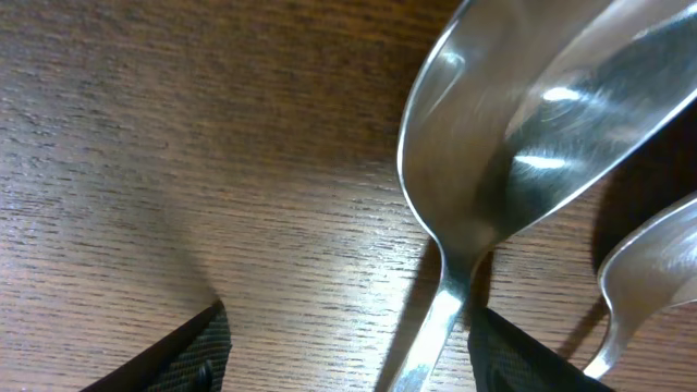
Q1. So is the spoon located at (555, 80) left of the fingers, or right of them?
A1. Should be right.

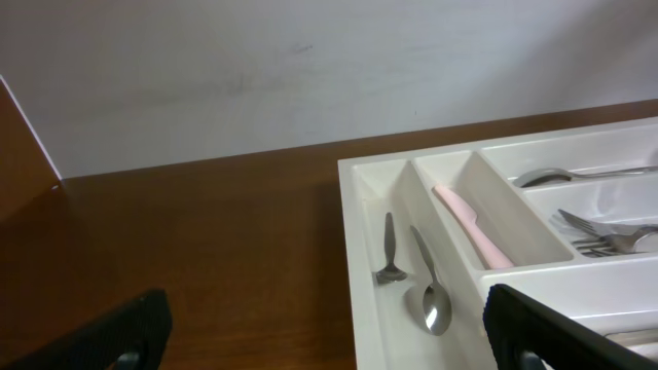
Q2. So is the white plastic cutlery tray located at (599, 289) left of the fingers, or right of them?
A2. Should be right.

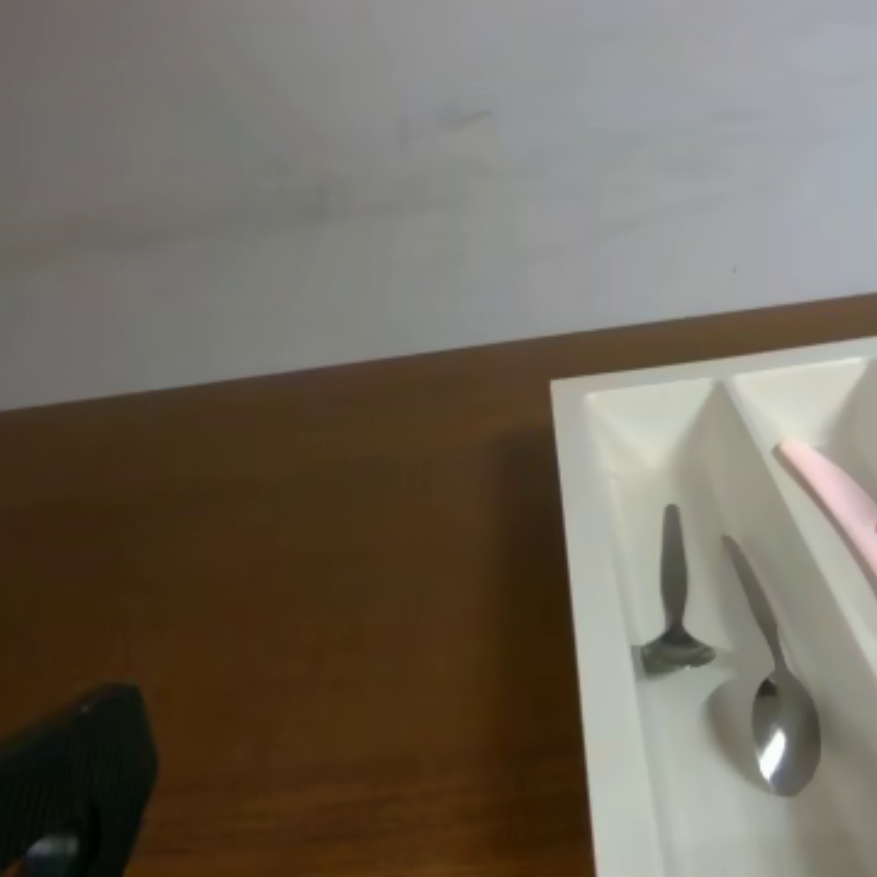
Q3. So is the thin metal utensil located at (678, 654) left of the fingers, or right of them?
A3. Should be right.

